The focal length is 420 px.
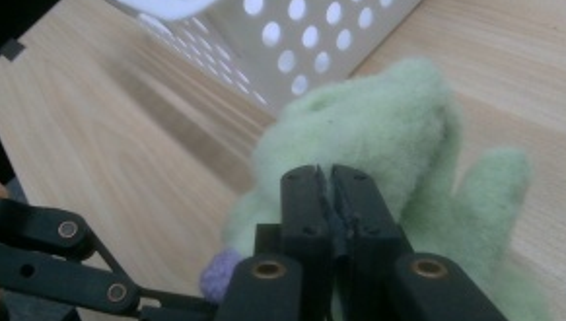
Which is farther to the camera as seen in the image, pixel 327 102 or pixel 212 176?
pixel 212 176

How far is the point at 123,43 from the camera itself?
0.34 meters

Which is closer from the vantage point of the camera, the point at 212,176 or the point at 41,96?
the point at 212,176

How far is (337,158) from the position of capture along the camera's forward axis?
9.7 cm

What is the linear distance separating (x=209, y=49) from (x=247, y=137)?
0.05 m

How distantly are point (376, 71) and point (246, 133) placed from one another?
0.07 meters

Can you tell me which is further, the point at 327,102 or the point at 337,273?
the point at 327,102

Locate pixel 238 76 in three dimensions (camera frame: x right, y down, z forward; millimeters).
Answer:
(-20, -38, 196)

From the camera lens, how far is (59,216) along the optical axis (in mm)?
118

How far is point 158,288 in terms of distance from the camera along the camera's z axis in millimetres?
193

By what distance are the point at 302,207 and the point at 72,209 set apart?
0.710 feet

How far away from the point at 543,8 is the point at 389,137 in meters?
0.14

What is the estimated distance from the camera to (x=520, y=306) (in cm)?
10.8

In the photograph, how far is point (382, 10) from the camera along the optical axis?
0.658ft

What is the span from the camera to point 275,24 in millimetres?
165

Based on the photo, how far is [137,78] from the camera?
0.992ft

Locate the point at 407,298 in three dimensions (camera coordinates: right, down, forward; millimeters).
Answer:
(18, 20, 62)

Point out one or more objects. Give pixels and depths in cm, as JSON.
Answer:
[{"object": "fuzzy green fabric", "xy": [388, 121], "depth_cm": 9.2}]
